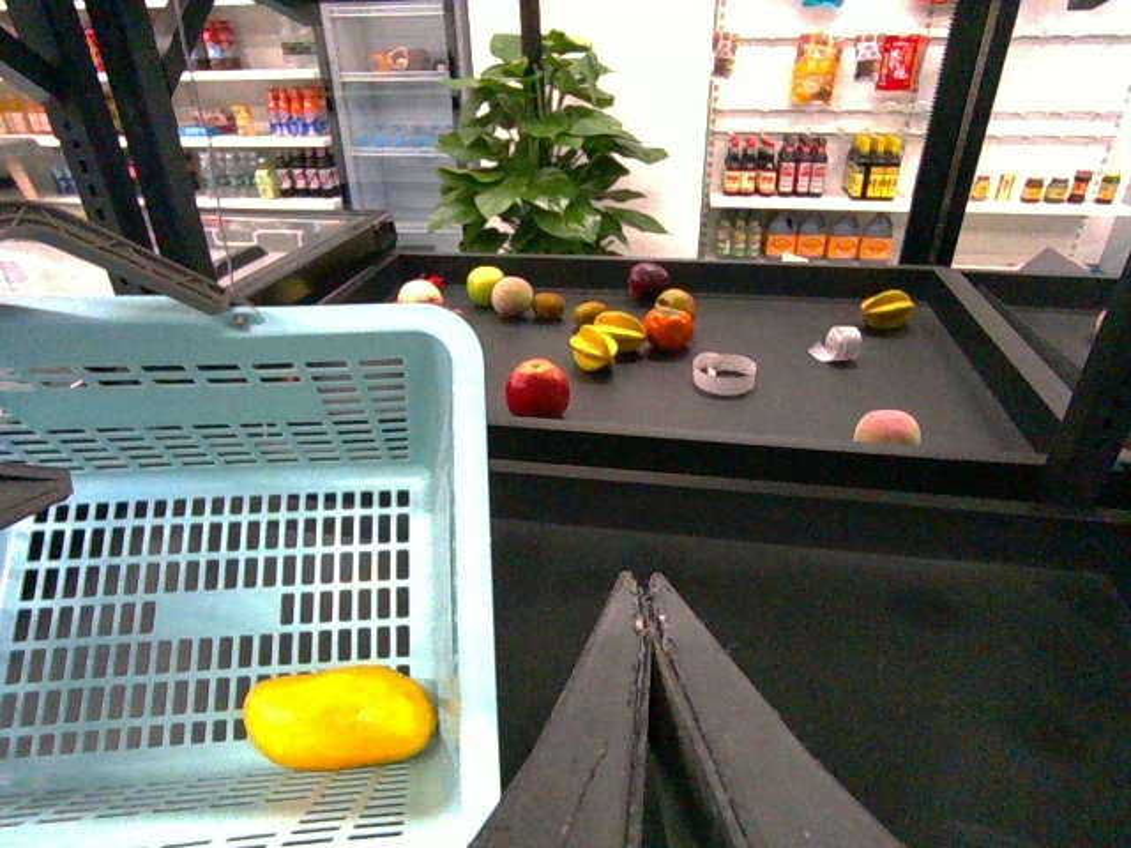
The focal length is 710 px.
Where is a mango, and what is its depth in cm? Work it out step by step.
Position in the image: (340, 716)
Edge pixels: (246, 730), (435, 707)
Apparent size = √((435 - 246)² + (730 - 707)²) = 190 px
Physical size ≈ 12.1 cm
Depth = focal length · physical size / apparent size = 710 · 12.1 / 190 = 45.2 cm
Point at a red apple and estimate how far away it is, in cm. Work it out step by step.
Position in the image: (539, 387)
Edge pixels: (506, 387), (569, 387)
Apparent size = 569 - 506 = 63 px
Physical size ≈ 9.2 cm
Depth = focal length · physical size / apparent size = 710 · 9.2 / 63 = 103.7 cm
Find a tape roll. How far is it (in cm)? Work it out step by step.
Position in the image: (723, 371)
Edge pixels: (692, 372), (755, 379)
Apparent size = √((755 - 692)² + (379 - 372)²) = 63 px
Physical size ≈ 9.9 cm
Depth = focal length · physical size / apparent size = 710 · 9.9 / 63 = 111.6 cm
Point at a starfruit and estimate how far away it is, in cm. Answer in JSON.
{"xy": [884, 310], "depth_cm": 126.8}
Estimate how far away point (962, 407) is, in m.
1.04
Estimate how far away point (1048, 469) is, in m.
0.78
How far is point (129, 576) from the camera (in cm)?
50.4
